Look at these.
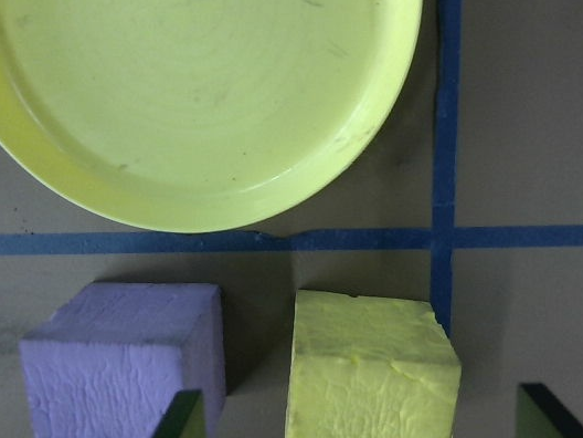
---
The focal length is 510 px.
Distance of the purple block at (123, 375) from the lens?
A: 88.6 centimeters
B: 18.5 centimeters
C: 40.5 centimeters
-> B
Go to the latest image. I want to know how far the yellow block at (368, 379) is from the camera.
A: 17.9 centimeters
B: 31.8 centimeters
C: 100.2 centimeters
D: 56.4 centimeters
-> A
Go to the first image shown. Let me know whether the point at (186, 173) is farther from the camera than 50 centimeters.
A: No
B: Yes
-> A
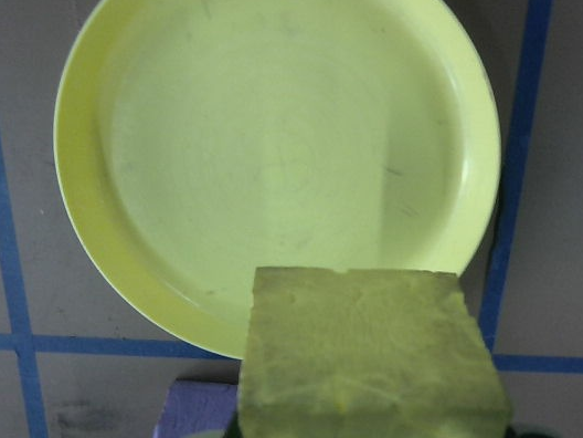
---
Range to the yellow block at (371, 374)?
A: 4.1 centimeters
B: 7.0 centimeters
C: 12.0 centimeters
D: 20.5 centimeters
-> C
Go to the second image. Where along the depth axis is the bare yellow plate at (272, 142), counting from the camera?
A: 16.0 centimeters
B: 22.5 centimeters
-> B
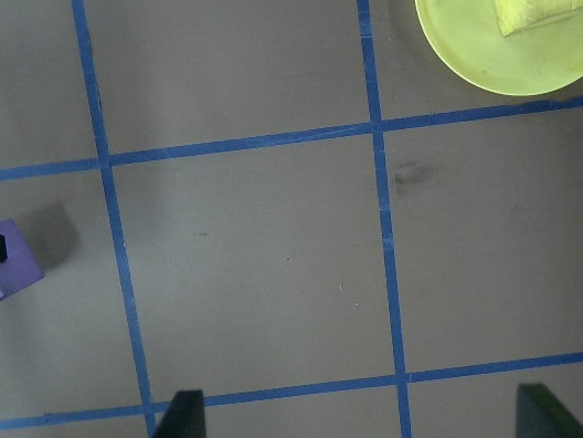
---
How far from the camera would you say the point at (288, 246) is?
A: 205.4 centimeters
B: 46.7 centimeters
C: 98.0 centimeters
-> B
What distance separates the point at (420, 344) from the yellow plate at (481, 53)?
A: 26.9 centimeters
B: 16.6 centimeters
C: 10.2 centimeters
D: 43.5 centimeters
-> A
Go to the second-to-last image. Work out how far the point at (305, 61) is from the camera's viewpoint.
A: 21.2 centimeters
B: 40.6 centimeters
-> A
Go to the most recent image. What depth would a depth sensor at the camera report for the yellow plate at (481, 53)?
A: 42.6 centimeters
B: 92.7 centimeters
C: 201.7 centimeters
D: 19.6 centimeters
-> A
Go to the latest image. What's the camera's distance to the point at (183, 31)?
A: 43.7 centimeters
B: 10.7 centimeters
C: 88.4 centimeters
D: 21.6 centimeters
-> A
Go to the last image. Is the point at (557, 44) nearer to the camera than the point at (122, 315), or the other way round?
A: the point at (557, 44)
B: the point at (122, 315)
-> A
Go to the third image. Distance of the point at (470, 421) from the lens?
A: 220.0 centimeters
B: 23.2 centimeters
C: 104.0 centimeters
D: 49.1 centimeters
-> D
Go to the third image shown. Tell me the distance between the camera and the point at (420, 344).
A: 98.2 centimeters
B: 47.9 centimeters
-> B
